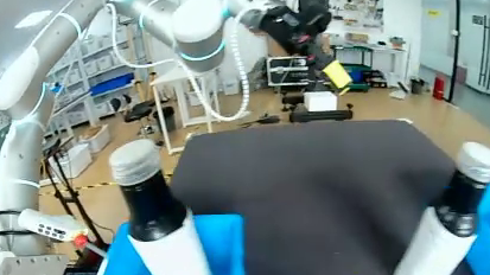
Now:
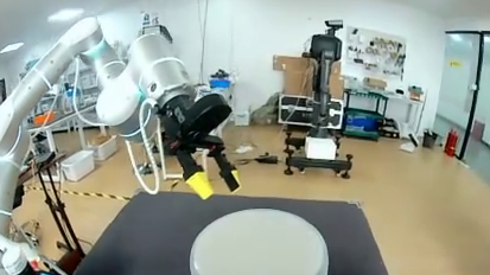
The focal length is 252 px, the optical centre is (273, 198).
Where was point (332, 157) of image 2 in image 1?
[334, 107]
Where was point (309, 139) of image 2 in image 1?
[308, 94]
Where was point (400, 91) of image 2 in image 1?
[382, 43]
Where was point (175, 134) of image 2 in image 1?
[285, 39]
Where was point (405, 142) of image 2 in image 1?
[394, 91]
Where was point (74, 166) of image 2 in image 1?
[71, 162]
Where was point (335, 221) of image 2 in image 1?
[397, 134]
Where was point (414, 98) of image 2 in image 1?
[397, 48]
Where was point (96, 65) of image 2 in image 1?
[137, 7]
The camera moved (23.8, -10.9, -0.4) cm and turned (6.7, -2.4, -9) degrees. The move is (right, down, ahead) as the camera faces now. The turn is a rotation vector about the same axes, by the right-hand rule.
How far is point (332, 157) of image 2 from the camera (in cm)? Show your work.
In image 1: (334, 107)
Lens distortion: too large to triangulate
Depth by eye ≈ 244.5 cm
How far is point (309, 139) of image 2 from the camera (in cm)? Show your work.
In image 1: (308, 94)
Lens distortion: too large to triangulate
Depth by eye ≈ 244.8 cm
